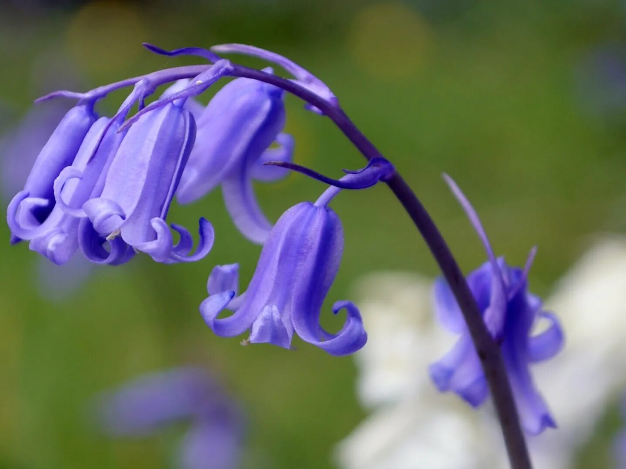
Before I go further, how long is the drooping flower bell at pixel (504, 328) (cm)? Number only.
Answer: 3.1
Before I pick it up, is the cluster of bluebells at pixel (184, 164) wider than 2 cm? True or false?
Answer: True.
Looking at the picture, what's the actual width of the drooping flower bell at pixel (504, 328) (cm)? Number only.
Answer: 1.5
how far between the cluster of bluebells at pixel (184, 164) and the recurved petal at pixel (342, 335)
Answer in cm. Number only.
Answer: 2.4
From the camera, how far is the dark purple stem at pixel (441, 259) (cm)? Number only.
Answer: 14.3
